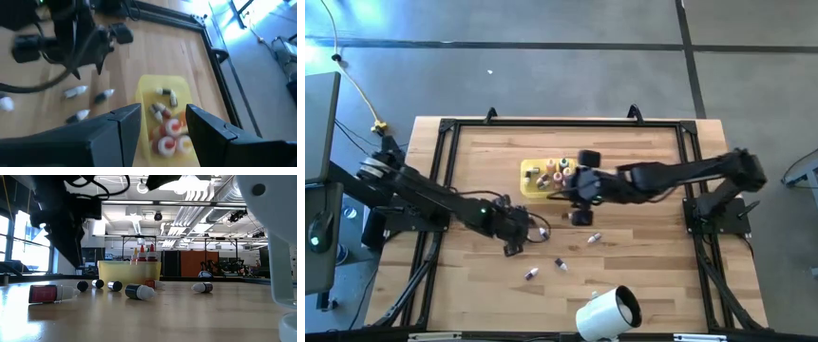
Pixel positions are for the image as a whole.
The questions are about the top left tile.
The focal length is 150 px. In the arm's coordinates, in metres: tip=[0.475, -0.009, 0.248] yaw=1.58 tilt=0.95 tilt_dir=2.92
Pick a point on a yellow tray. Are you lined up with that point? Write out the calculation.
Yellow tray: pixel (148, 91)
Going straight down, the gripper lands at: (119, 153)
Offset right in the picture ≈ 0.058 m
Offset up in the picture ≈ 0.155 m
Picture right, in the arm's axes = (cos(yaw), sin(yaw)) = (cos(1.58), sin(1.58)) = (-0.009, 1.000)
Picture up, in the arm's axes = (-sin(yaw), cos(yaw)) = (-1.000, -0.009)
Move = offset right * picture right + offset up * picture up = 0.058 * (-0.009, 1.000) + 0.155 * (-1.000, -0.009) = (-0.156, 0.057) m
Target = tip + move = (0.475, -0.009) + (-0.156, 0.057) = (0.319, 0.048) m
Distance to move = sqrt((-0.156)^2 + 0.057^2) = 0.166 m
Lined up (within 0.02 m)? 0.166 >= 0.02, so no
